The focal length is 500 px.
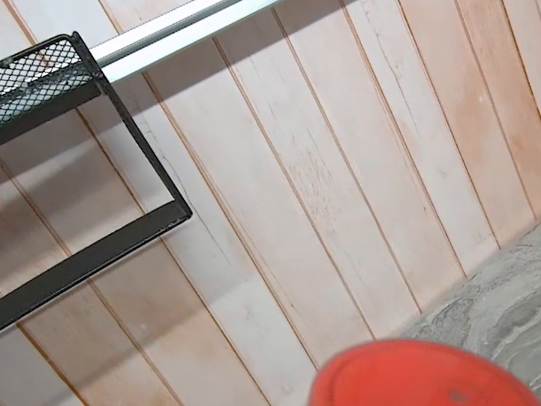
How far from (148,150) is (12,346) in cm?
23.0

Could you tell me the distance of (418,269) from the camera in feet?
1.897

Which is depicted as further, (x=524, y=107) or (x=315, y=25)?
(x=524, y=107)

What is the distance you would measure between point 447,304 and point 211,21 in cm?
36.5

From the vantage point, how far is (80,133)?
0.500 m

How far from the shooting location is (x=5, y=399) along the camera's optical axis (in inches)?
19.43

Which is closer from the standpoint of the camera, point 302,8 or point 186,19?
point 186,19

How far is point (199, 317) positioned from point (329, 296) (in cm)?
13.6

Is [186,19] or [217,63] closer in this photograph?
[186,19]

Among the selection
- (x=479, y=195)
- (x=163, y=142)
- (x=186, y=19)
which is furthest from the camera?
(x=479, y=195)

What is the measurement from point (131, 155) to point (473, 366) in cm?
46.9

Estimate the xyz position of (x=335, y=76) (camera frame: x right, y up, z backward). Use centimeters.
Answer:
(7.1, 12.2, -53.6)

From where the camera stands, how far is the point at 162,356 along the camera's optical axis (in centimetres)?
52.4

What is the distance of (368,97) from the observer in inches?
21.47

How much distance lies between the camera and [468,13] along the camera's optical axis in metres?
0.560

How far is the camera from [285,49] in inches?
20.62

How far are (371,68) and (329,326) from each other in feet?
0.882

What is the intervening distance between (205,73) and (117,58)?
7.6 centimetres

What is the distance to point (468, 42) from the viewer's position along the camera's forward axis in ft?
1.849

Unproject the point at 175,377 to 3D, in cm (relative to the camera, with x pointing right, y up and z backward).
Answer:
(-8.8, -16.4, -52.8)

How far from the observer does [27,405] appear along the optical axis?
0.497 meters

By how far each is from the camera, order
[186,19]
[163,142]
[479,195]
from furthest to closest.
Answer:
[479,195], [163,142], [186,19]

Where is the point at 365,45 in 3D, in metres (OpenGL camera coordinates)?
(0.103, 0.156, -0.539)
